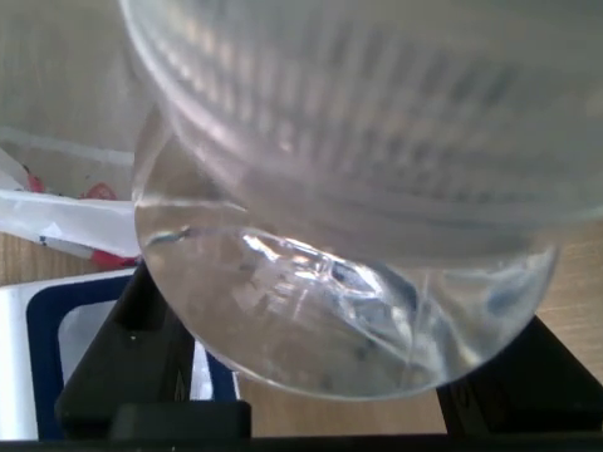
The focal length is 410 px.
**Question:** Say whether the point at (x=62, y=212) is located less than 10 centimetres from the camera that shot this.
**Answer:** No

